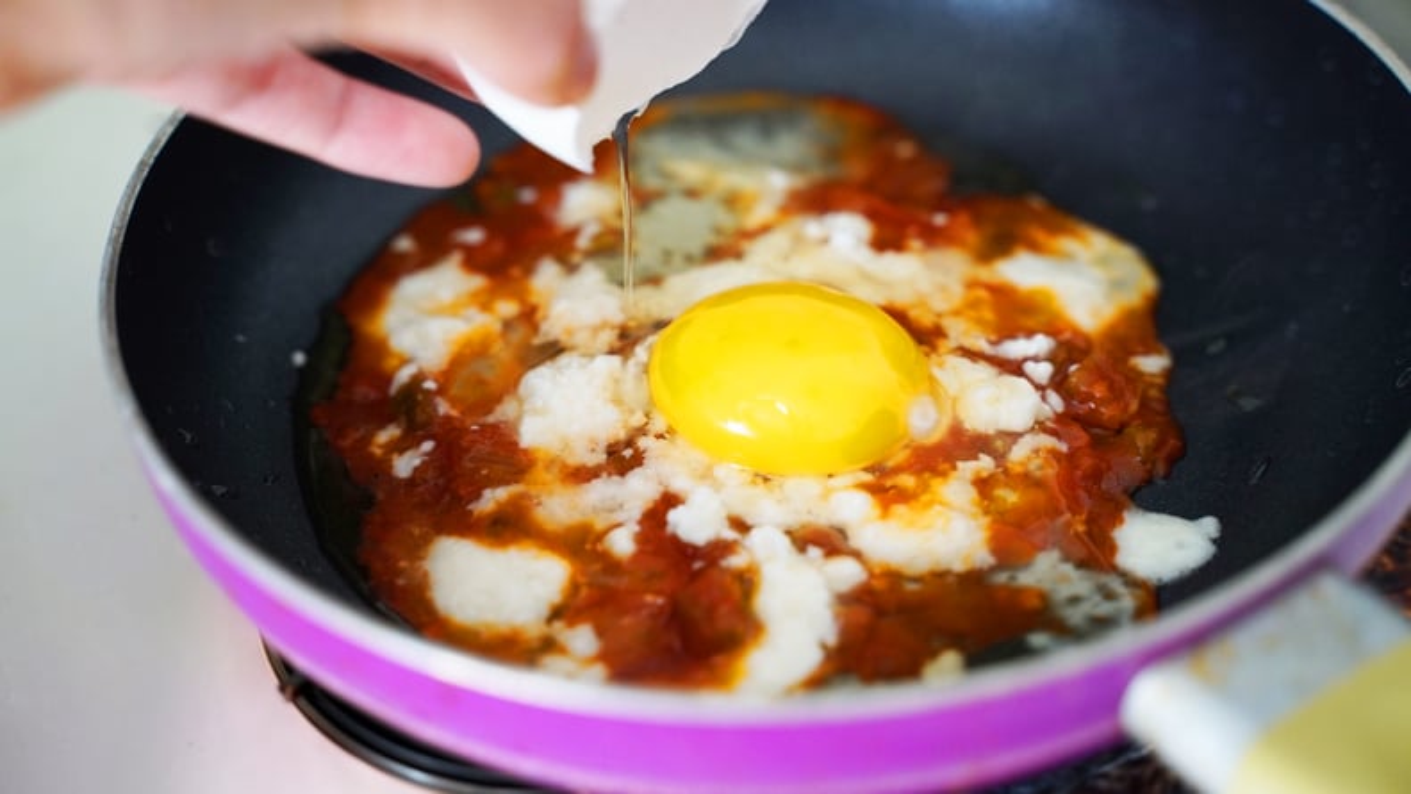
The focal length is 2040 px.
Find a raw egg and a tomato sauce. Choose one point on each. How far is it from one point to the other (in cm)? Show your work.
Raw egg: pixel (791, 379), depth: about 29.6 cm
Tomato sauce: pixel (691, 580), depth: about 28.4 cm
Offset across the image: about 3.2 cm
Depth offset = 29.6 - 28.4 = 1.2 cm
Distance = sqrt(offset across the image^2 + depth offset^2) = sqrt(3.2^2 + 1.2^2) = 3.4 cm
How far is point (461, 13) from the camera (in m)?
0.241
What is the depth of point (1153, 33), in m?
0.353
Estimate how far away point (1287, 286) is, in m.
0.328
